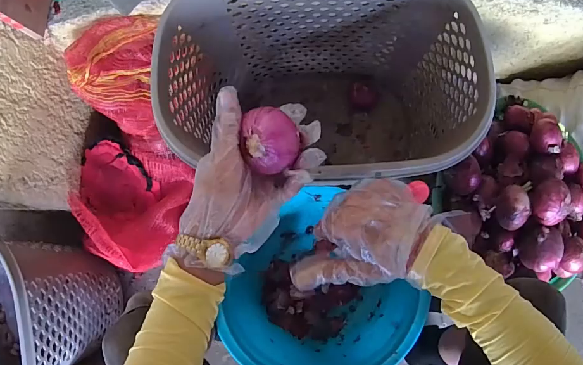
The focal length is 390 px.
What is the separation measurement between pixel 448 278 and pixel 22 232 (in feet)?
3.57

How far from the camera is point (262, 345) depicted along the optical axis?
702 mm

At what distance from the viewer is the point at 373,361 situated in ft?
2.16

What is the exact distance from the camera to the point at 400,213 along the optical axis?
0.35 m

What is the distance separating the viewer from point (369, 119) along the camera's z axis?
2.798 ft

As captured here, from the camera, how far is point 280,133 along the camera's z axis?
0.34m

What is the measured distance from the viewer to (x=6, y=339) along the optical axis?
69.3 centimetres

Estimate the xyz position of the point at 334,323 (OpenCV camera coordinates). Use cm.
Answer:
(9.7, 30.1, 80.1)

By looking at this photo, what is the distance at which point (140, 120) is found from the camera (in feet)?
2.02

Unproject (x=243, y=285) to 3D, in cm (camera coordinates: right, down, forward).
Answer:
(-9.2, 20.1, 74.6)

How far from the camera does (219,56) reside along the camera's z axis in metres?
0.67

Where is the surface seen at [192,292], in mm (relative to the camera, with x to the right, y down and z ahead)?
(-82, 91, 309)

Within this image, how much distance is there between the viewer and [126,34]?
1.900ft

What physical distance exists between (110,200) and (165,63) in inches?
14.96

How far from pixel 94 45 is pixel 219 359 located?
69.4 centimetres
